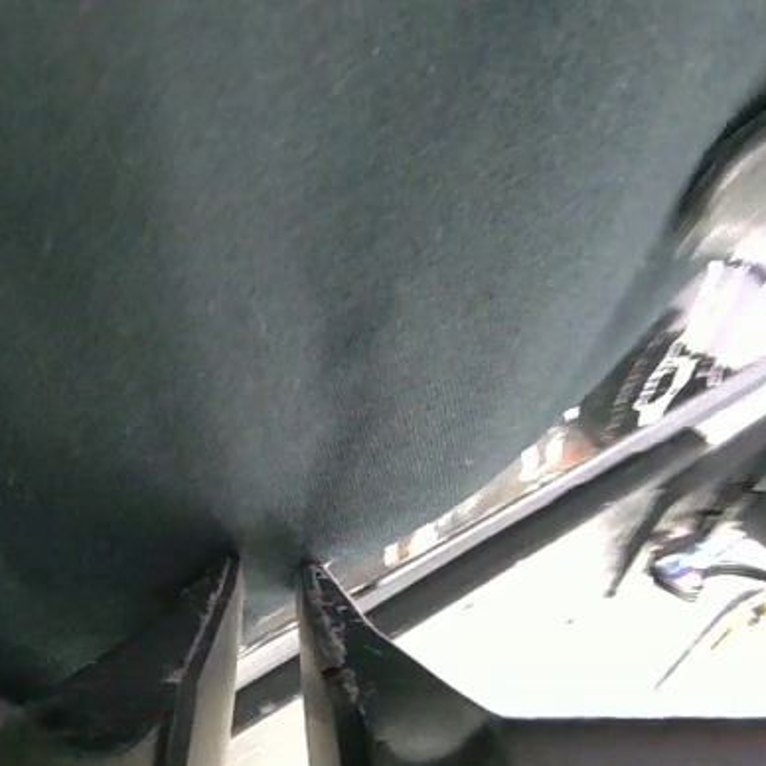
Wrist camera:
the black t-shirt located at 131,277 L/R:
left
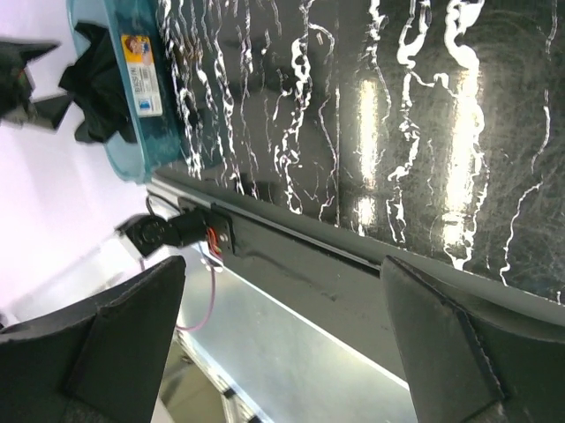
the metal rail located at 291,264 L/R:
right
